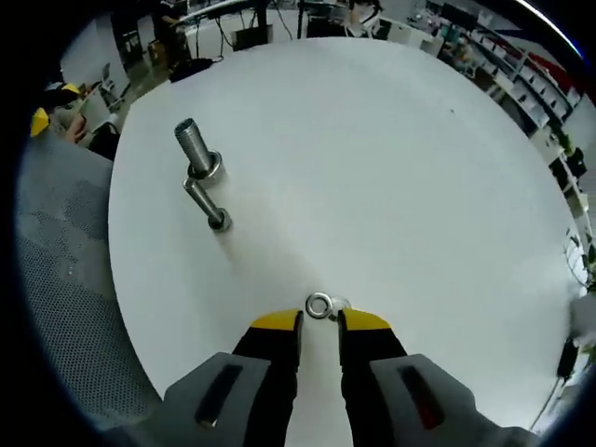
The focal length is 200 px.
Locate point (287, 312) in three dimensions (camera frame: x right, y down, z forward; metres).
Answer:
(-0.013, 0.049, 0.100)

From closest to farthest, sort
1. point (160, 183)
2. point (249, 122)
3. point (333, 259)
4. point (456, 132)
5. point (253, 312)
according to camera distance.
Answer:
point (253, 312) < point (333, 259) < point (160, 183) < point (249, 122) < point (456, 132)

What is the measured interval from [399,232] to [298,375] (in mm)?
146

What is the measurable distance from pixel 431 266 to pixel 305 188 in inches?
5.38

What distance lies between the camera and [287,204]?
0.555 feet

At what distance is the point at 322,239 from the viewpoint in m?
0.158

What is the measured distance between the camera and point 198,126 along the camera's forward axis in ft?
0.699

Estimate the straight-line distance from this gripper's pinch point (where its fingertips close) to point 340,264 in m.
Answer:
0.035

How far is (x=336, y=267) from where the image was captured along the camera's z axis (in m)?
0.149

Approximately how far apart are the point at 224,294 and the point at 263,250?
0.048m

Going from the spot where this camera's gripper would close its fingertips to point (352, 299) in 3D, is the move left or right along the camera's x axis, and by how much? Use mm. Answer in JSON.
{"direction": "right", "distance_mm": 20}

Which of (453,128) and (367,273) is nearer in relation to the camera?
(367,273)

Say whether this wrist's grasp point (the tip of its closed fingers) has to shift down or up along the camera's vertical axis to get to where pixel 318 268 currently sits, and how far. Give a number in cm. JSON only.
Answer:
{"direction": "up", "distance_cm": 2.1}

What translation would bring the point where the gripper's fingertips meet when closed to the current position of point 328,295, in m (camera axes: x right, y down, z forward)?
(0.001, -0.001, 0.012)

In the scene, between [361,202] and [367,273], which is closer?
[367,273]

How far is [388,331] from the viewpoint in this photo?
7.9 centimetres

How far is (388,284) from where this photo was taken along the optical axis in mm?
145

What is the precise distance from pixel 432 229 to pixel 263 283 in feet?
0.533

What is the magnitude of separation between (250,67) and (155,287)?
415mm

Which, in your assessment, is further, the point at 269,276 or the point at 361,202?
the point at 361,202

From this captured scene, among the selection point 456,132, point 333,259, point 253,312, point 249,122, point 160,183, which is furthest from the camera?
point 456,132

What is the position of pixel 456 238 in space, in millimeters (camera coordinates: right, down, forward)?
(152, 16, 164)

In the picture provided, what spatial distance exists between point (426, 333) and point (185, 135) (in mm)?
253

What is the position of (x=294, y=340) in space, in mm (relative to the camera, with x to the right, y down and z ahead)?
(-7, 51, 75)

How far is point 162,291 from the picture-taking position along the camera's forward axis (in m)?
0.130

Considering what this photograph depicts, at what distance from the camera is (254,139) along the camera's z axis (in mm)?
201

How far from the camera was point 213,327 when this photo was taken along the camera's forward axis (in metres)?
0.124
